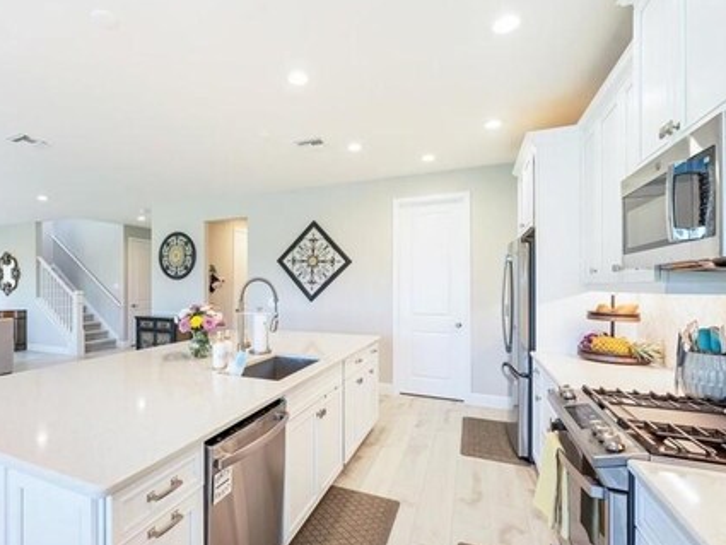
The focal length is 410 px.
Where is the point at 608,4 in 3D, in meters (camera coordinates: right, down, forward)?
(1.07, -1.20, 2.16)

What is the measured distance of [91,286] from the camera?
7.75 meters

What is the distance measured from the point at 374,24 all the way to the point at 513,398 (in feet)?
9.77

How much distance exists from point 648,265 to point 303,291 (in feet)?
13.2

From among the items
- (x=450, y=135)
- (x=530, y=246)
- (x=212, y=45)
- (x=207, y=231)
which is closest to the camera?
(x=212, y=45)

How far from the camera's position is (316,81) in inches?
102

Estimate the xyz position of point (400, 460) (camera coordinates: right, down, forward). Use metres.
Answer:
(0.24, 1.40, 3.06)

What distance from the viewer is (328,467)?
2332 mm

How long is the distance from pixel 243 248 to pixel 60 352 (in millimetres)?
4071

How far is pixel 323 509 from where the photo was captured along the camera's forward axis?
2322 mm

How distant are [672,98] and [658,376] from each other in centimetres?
140

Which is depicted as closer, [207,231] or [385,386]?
[385,386]

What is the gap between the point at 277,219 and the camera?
5.36 m

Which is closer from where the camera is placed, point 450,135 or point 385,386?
point 450,135

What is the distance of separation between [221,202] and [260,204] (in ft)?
2.18

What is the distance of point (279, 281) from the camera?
5341 millimetres

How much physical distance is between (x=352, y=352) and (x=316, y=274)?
2.54 metres

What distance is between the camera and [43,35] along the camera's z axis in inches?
73.5

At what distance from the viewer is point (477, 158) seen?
440cm

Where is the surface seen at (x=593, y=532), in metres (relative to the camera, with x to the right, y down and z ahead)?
(0.68, 0.80, 1.36)

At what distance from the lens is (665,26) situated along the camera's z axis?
1.69 metres

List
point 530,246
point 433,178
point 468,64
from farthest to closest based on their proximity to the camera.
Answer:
point 433,178, point 530,246, point 468,64

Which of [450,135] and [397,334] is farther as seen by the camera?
[397,334]
